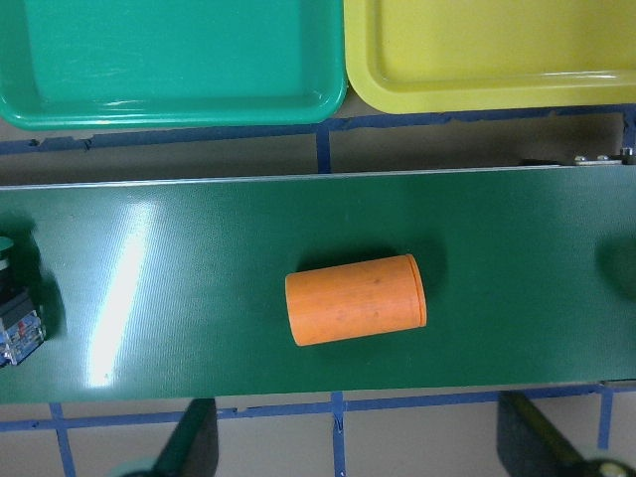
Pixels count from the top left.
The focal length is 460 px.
Only counting the approach direction, the green tray seen at x=117, y=62 is forward of the fingertip plane by 19 cm.
To center on the green tray seen at x=117, y=62, the arm must translate left.
In the camera picture, the vertical way to aim at the green tray seen at x=117, y=62 is up.
